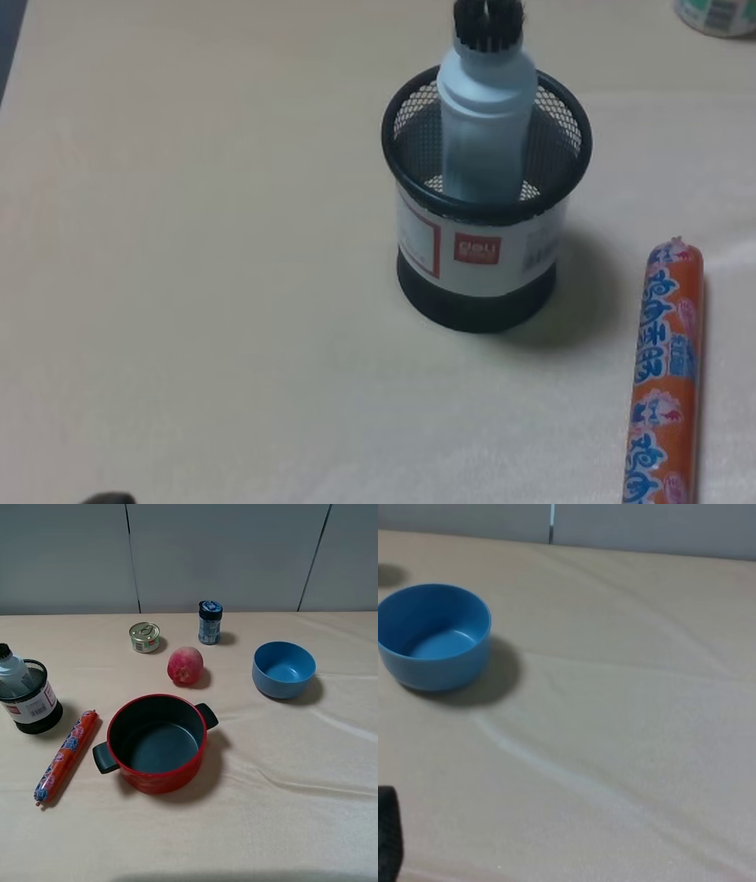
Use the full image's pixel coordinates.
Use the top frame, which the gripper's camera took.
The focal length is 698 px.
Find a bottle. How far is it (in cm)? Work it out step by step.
Position in the image: (485, 112)
Opposite edges: (440, 96), (534, 96)
Apparent span = 534 - 440 = 94 px
Actual span ≈ 3.8 cm
Depth = focal length × actual span / apparent span = 698 × 3.8 / 94 = 28.2 cm
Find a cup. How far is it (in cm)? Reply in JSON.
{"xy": [485, 239], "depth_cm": 30.1}
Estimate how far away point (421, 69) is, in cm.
47.7
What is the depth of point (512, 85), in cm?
27.6
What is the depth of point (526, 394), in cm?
34.6
